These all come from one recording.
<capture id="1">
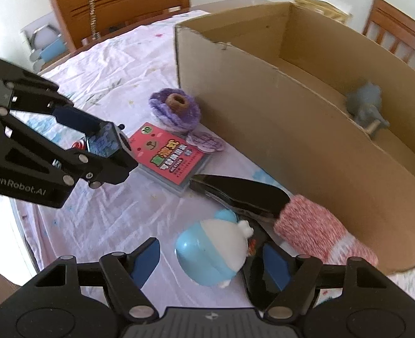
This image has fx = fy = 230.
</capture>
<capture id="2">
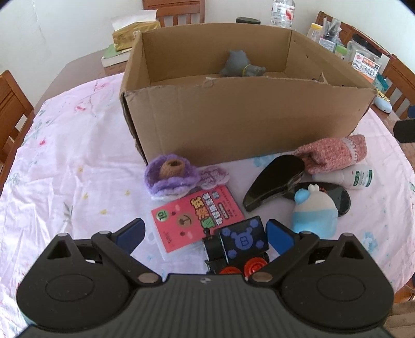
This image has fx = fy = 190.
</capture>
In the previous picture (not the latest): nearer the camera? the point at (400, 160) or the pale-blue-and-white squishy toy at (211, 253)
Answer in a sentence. Between the point at (400, 160) and the pale-blue-and-white squishy toy at (211, 253), the one more in the foreground is the pale-blue-and-white squishy toy at (211, 253).
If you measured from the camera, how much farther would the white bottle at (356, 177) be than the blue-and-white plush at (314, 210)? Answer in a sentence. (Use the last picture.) The additional distance from the camera to the white bottle at (356, 177), beyond the blue-and-white plush at (314, 210), is 4.1 cm.
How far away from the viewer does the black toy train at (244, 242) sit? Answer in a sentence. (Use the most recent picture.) Relative to the camera, the black toy train at (244, 242) sits at a depth of 13.0 cm.
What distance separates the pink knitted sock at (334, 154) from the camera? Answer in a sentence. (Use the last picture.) Seen from the camera, the pink knitted sock at (334, 154) lies at a depth of 15.7 cm.
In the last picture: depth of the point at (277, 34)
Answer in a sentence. The camera sees the point at (277, 34) at a depth of 27.3 cm.
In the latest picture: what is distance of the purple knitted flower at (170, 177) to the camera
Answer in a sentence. Measured from the camera, the purple knitted flower at (170, 177) is 15.8 cm away.
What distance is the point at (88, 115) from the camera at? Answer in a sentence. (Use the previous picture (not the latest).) The point at (88, 115) has a depth from the camera of 17.4 cm.
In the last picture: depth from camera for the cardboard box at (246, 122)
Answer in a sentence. The cardboard box at (246, 122) is at a depth of 16.6 cm.
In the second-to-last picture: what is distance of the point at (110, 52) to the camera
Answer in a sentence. The picture puts the point at (110, 52) at a depth of 35.7 cm.
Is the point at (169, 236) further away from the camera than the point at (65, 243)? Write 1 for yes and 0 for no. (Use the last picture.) 1
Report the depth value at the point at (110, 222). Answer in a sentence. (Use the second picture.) The point at (110, 222) lies at roughly 17.6 cm from the camera.
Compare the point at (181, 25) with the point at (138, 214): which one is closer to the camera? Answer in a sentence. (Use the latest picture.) Looking at the point at (181, 25) and the point at (138, 214), what sits nearer the lens is the point at (138, 214).
